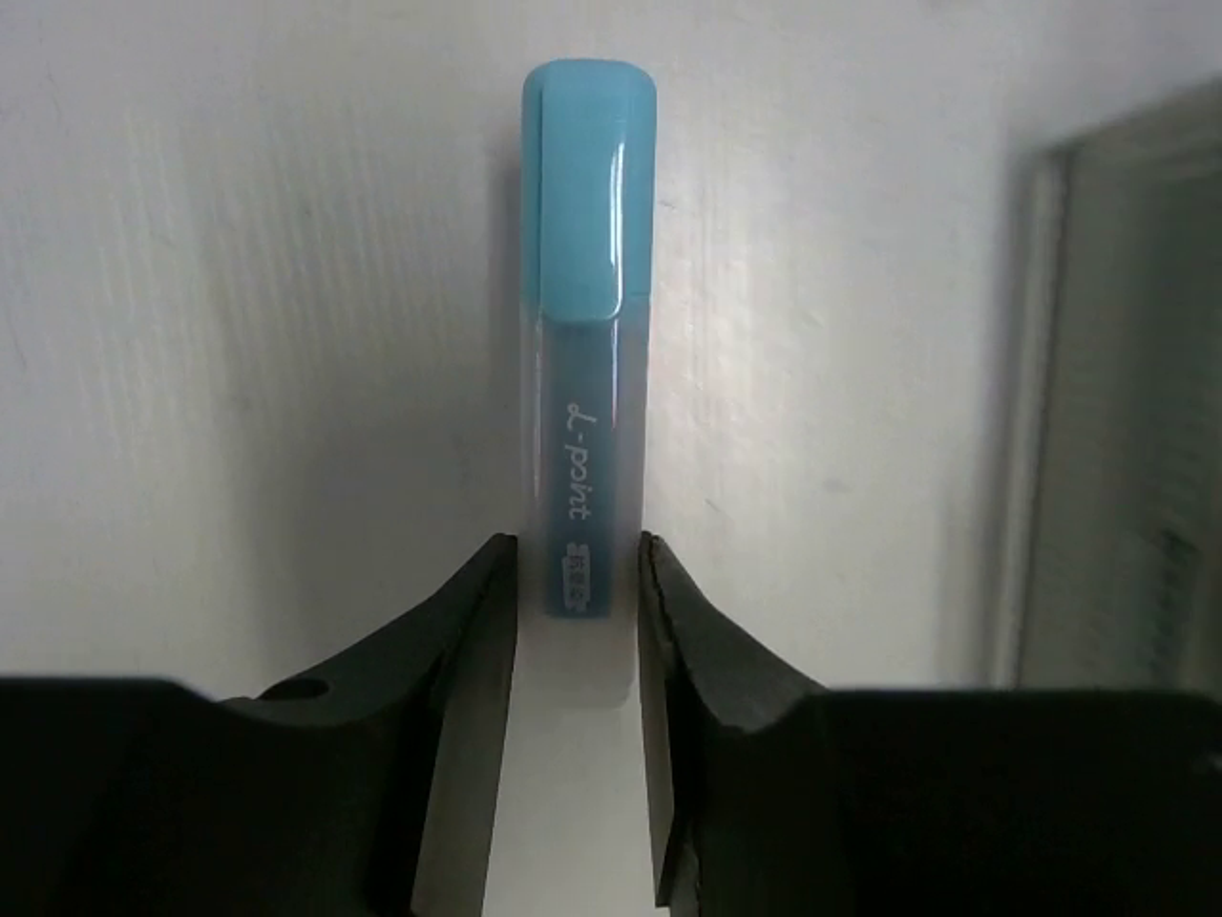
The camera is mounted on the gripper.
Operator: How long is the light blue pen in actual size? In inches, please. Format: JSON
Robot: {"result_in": 3.9}
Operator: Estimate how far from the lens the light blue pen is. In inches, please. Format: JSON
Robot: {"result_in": 4.8}
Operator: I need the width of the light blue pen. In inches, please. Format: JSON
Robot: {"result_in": 0.9}
